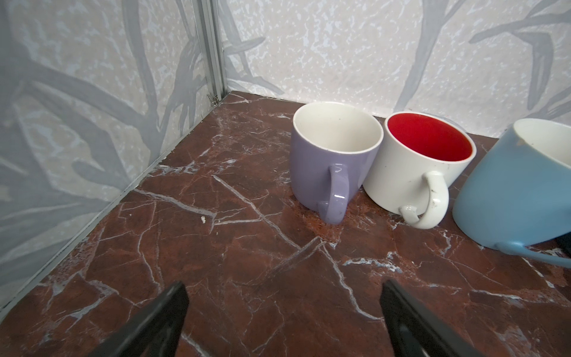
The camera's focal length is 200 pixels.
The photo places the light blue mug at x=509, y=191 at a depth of 17.0 cm.
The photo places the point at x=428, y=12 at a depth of 31.3 cm.
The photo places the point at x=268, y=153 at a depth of 29.4 cm.
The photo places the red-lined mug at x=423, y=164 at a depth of 17.8 cm.
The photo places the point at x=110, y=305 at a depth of 15.8 cm.
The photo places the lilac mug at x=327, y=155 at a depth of 16.7 cm.
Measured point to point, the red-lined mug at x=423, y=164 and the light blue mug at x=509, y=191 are 7.2 cm apart.
